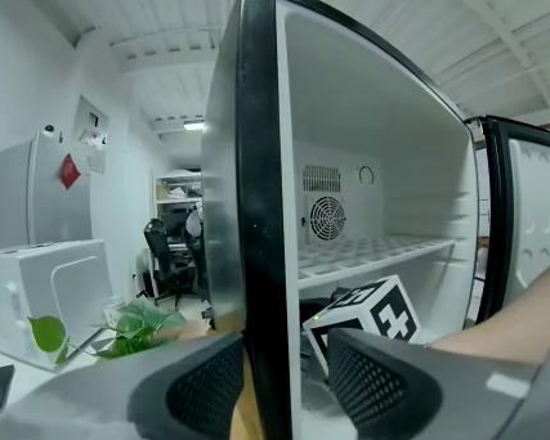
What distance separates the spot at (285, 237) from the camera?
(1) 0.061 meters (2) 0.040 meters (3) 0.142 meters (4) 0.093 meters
(4) 0.093 meters

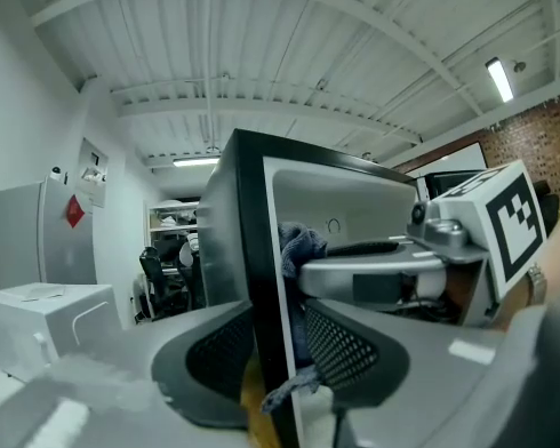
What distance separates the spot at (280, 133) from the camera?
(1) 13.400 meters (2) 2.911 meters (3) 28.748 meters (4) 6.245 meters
(2) 2.911 meters

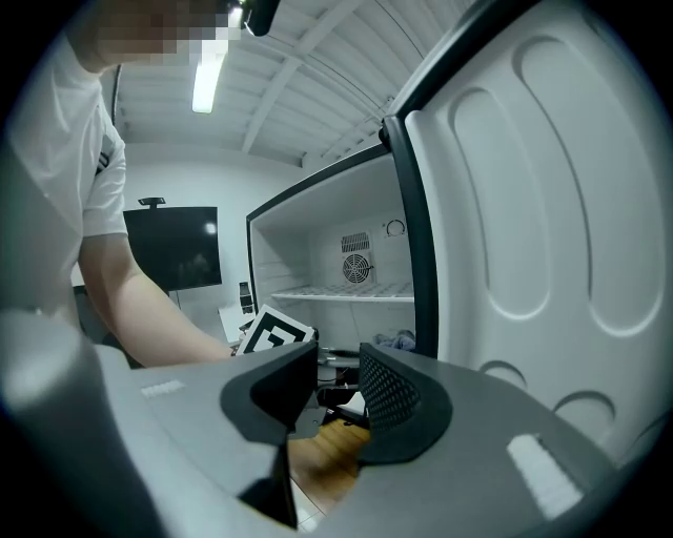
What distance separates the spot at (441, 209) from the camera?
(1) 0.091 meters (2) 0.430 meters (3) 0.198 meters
(1) 0.091 meters

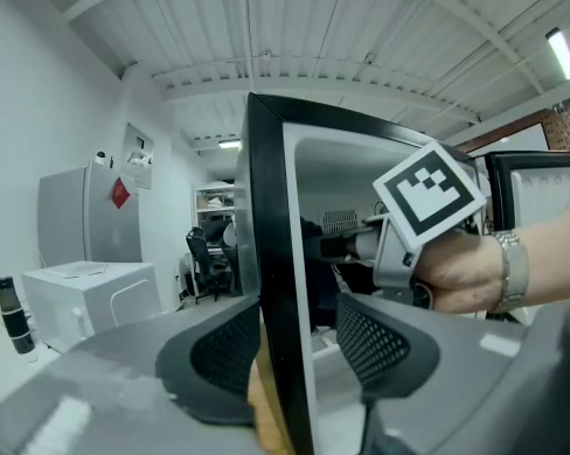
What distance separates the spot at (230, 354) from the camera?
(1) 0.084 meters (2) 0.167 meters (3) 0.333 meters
(1) 0.084 meters

